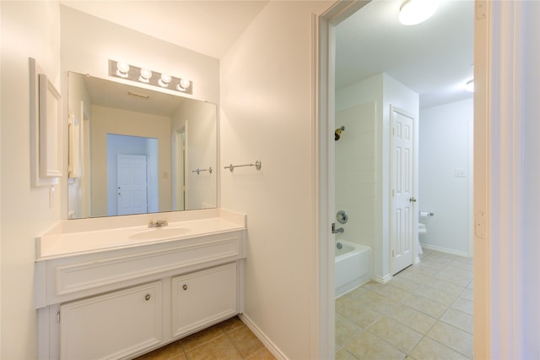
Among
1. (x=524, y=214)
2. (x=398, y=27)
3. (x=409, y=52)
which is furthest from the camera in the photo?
(x=409, y=52)

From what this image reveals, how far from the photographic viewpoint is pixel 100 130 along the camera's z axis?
1.77 metres

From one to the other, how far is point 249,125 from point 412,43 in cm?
164

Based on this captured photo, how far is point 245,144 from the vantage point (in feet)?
6.00

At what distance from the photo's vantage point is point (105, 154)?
177 cm

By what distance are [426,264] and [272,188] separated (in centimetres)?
281

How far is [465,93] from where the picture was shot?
307 centimetres

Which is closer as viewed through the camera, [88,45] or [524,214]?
[524,214]

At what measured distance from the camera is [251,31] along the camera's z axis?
5.75 feet

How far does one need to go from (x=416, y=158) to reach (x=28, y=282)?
148 inches

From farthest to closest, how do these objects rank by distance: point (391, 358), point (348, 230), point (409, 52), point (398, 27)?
point (348, 230) → point (409, 52) → point (398, 27) → point (391, 358)

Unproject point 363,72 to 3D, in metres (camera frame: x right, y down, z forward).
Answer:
(1.05, -1.22, 2.48)

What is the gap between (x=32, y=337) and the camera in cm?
109

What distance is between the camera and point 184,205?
2.07 m

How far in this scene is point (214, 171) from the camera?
7.23 feet

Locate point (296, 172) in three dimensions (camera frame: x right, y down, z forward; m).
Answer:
(0.16, -0.04, 1.33)

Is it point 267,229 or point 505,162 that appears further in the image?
point 267,229

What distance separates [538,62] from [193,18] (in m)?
1.96

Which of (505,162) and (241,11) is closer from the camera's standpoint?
(505,162)

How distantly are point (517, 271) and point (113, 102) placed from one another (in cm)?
238

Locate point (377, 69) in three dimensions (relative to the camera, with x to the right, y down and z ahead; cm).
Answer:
(118, -121, 242)

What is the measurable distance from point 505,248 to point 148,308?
5.89 feet

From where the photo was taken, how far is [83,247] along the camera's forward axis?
51.3 inches
